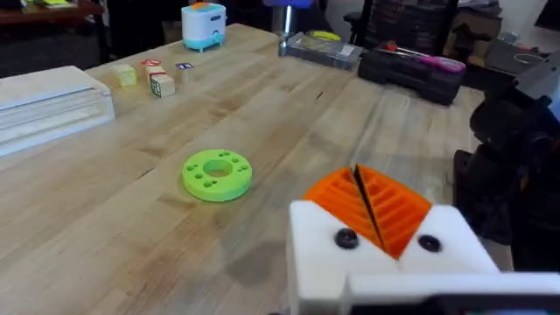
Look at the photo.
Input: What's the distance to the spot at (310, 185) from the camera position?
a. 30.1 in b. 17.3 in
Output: b
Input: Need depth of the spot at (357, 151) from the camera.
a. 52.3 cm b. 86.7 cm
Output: a
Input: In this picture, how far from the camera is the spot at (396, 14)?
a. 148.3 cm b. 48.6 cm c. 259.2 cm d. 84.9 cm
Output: a
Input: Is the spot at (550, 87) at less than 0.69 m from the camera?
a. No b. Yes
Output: b
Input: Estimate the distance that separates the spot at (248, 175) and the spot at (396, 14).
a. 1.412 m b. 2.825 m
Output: a
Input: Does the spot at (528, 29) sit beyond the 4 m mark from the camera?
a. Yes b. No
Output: b
